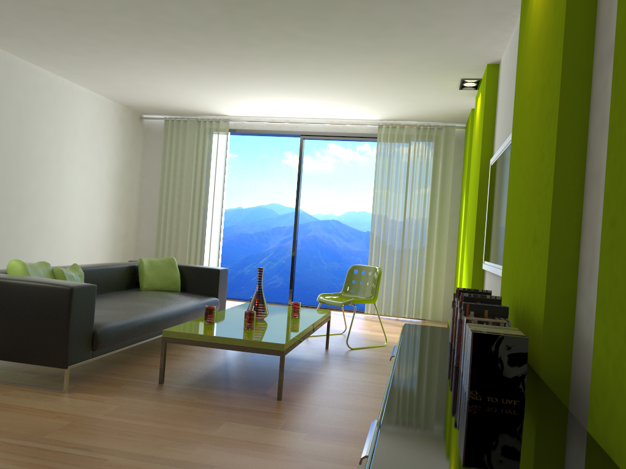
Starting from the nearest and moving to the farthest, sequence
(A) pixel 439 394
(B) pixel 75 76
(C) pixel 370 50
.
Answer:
(A) pixel 439 394 < (C) pixel 370 50 < (B) pixel 75 76

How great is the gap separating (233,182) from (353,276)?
8.49 meters

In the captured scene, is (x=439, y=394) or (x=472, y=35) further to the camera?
(x=472, y=35)

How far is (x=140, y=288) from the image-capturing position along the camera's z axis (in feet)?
17.0

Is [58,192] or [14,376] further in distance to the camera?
[58,192]

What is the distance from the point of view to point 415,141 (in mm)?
7179

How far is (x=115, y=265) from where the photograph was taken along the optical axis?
4.96m

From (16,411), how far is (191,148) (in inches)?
217

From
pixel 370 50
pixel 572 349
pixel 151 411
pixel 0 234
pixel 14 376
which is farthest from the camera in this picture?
pixel 0 234

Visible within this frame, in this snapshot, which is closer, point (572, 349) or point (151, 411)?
point (572, 349)

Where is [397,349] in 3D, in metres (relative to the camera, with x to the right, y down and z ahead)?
(0.35, 0.48, 2.25)

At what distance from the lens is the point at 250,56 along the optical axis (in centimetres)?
502

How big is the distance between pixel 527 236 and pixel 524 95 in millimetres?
786

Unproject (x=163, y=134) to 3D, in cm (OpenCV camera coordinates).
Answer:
(-219, -147, 793)

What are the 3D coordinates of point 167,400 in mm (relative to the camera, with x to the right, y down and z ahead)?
(-844, 965, 3153)

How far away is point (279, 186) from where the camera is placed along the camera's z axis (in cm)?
1384

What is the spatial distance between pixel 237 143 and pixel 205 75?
7.88 metres

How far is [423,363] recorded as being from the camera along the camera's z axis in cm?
198

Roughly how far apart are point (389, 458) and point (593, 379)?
0.60 meters

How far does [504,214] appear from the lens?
3548 millimetres

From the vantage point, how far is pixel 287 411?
10.2 ft

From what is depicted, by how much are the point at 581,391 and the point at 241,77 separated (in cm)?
480

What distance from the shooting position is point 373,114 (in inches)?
275
